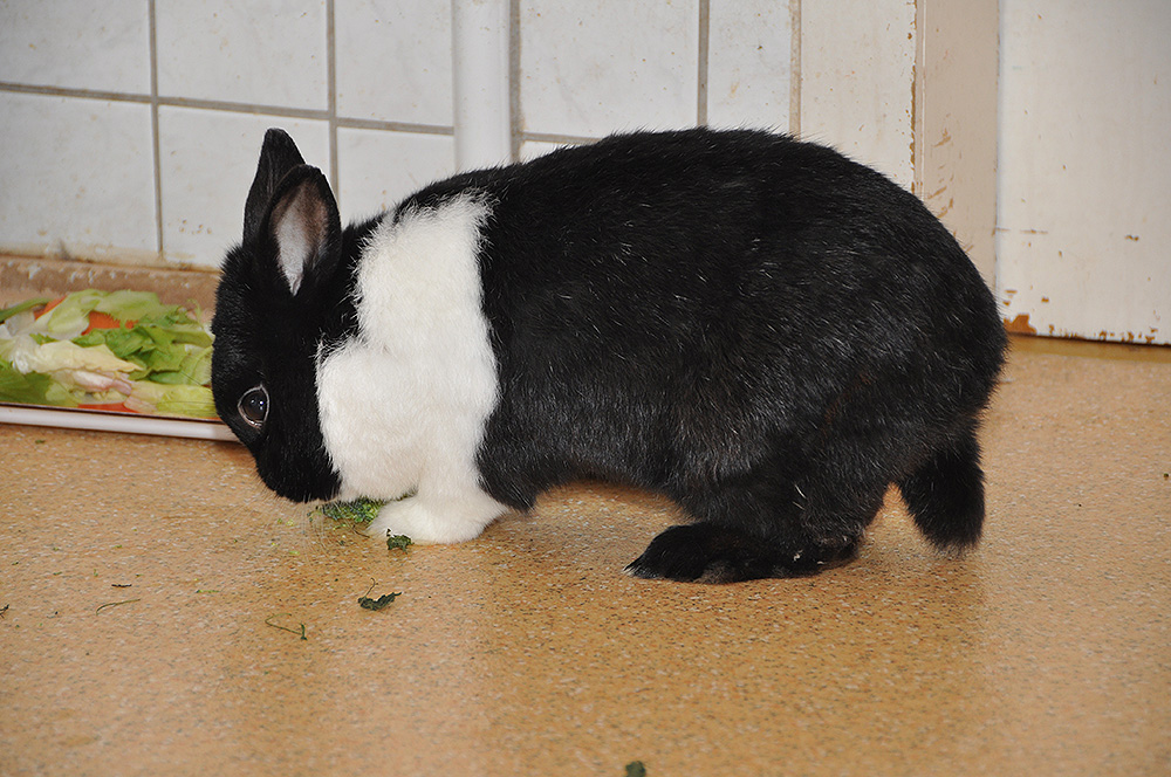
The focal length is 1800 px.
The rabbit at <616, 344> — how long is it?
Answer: about 33.0 centimeters
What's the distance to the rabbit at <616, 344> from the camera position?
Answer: about 74.8 centimeters
